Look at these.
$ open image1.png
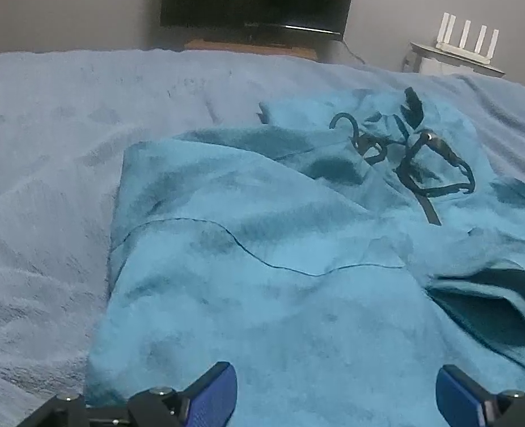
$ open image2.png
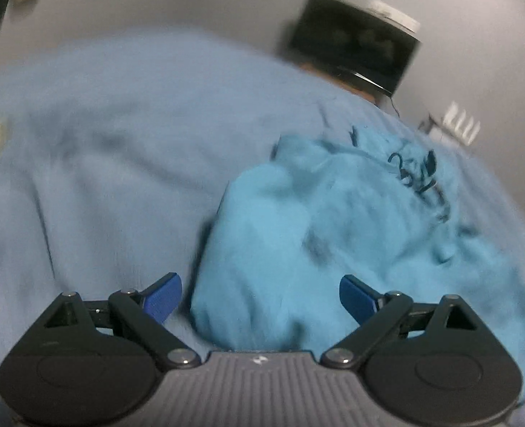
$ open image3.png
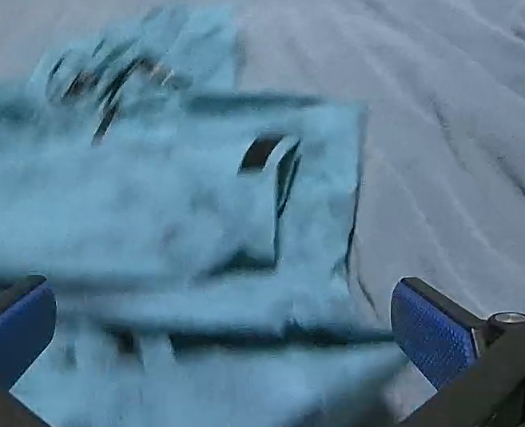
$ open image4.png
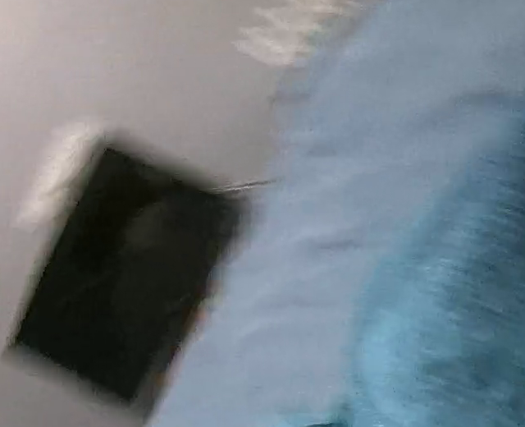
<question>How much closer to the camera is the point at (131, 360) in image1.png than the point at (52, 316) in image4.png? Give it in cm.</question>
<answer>167.5 centimeters</answer>
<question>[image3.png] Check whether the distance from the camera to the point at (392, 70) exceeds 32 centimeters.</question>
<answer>Yes</answer>
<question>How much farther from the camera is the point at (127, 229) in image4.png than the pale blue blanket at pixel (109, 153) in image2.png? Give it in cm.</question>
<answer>153.8 centimeters</answer>
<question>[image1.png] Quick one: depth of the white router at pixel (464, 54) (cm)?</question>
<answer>164.6 centimeters</answer>
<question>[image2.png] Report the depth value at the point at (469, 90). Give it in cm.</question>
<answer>130.8 centimeters</answer>
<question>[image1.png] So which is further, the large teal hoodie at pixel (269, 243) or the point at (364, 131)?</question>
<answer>The point at (364, 131)</answer>
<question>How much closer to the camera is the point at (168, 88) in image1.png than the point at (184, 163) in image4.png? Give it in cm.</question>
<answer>132.3 centimeters</answer>
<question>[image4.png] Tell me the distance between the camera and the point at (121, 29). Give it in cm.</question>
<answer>187.0 centimeters</answer>
